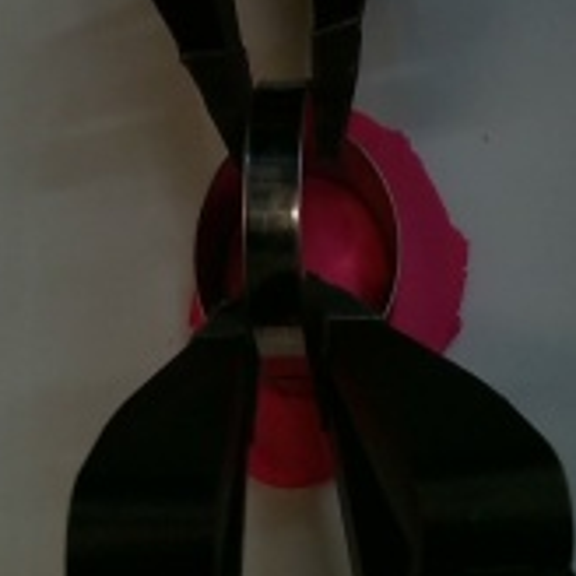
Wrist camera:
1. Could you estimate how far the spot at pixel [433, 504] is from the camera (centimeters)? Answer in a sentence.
The estimated depth of the spot at pixel [433, 504] from the camera is 7.3 centimeters.
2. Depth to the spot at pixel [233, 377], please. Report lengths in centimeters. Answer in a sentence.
The z-distance from the camera to the spot at pixel [233, 377] is 10.2 centimeters.
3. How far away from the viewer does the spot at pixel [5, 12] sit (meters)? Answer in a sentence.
From where the picture was taken, the spot at pixel [5, 12] is about 0.185 meters away.
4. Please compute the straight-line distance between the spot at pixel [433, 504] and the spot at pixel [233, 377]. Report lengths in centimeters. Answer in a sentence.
The straight-line distance between the spot at pixel [433, 504] and the spot at pixel [233, 377] is 4.2 centimeters.
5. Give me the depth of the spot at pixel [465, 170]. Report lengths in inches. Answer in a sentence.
The z-distance from the camera to the spot at pixel [465, 170] is 6.6 inches.
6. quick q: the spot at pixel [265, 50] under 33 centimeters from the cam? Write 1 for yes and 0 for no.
1
